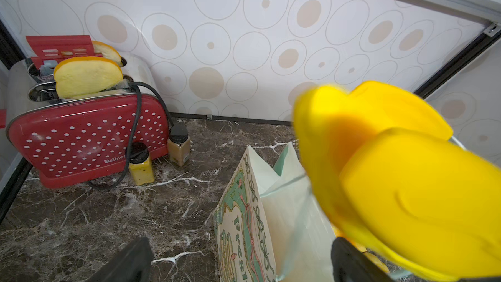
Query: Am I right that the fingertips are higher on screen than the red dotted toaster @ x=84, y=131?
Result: No.
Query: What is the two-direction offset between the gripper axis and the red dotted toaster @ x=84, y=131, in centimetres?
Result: Go 27.4 cm left and 4.6 cm down.
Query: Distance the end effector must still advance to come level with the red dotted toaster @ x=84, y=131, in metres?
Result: Approximately 0.241 m.
